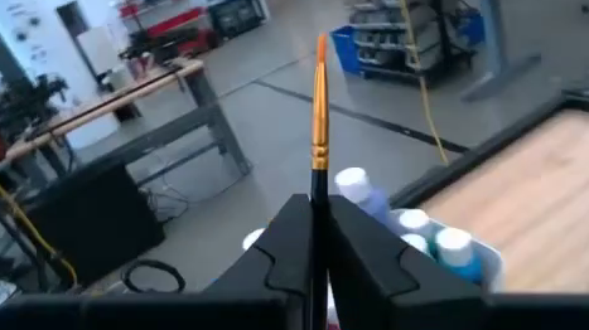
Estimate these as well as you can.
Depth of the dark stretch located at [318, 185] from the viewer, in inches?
4.0
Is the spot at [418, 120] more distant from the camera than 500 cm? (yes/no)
no
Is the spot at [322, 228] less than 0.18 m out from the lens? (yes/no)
yes
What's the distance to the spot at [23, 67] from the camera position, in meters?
3.975
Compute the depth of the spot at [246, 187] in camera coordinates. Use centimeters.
276.7
